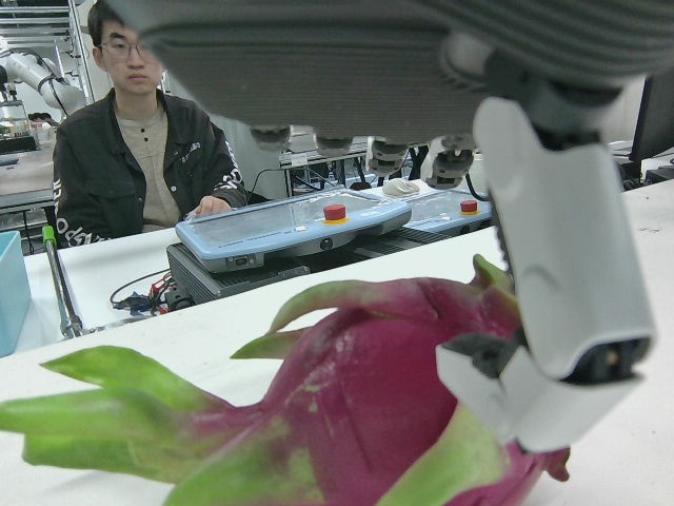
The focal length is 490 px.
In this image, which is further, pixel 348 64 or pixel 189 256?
pixel 189 256

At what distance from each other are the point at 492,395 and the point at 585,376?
0.021m

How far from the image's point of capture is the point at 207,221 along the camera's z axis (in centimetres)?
71.8

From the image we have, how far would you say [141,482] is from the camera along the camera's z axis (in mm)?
247

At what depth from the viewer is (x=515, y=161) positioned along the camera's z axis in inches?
2.97

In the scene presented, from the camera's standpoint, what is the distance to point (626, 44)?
63mm

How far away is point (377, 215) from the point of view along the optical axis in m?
0.648

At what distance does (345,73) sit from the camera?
8.5 centimetres

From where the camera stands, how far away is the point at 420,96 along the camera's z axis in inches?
3.54

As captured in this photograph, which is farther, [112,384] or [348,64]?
[112,384]

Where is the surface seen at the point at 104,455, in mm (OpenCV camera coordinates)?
(-75, 66, 155)

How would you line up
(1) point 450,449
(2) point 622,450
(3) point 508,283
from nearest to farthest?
(1) point 450,449
(3) point 508,283
(2) point 622,450

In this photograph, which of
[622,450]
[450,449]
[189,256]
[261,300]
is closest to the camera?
[450,449]

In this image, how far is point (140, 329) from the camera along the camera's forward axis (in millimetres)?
416

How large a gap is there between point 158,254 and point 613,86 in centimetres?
92.6

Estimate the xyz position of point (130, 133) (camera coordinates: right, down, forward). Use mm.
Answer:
(-578, -326, 1347)

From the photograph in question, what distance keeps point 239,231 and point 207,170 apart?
2.683ft

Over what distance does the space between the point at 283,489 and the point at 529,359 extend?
0.302 ft

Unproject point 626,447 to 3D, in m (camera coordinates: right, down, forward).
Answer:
(0.142, 0.097, 0.239)

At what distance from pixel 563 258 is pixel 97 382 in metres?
0.170

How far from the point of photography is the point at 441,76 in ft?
0.281

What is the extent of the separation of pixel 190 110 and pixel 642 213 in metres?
1.224
